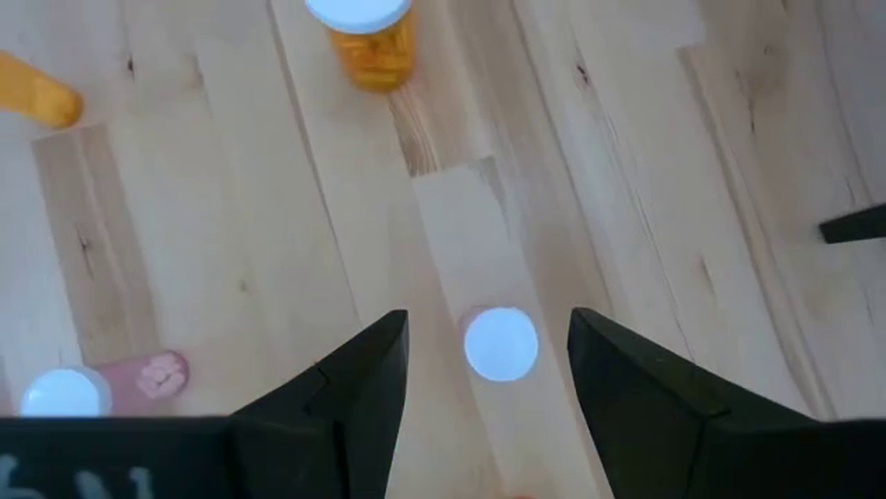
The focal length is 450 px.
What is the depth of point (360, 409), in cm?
6.6
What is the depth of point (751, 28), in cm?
23.7
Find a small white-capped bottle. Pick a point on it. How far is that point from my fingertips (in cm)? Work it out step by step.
Where the fingertips would meet: pixel (492, 330), depth: about 10.9 cm
Small white-capped bottle: pixel (500, 344), depth: about 15.9 cm
Ahead = object depth - fingertip depth = 15.9 - 10.9 = 5.0 cm
Right of the fingertips: about 0.8 cm
Down from the fingertips: about 1.3 cm
Straight-line distance = sqrt(ahead^2 + right^2 + down^2) = sqrt(5.0^2 + 0.8^2 + 1.3^2) = 5.2 cm
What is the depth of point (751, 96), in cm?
23.4
